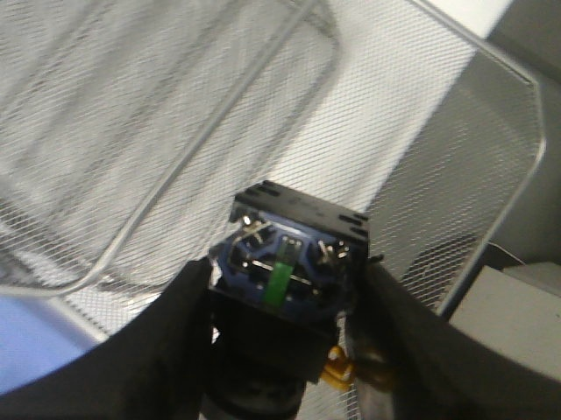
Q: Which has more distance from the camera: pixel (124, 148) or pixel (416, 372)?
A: The farther one is pixel (124, 148).
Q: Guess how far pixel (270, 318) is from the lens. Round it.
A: 10cm.
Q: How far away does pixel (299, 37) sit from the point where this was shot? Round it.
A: It's 40cm away.
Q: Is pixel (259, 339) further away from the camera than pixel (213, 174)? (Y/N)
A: N
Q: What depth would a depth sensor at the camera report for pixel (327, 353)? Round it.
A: 10cm or so.
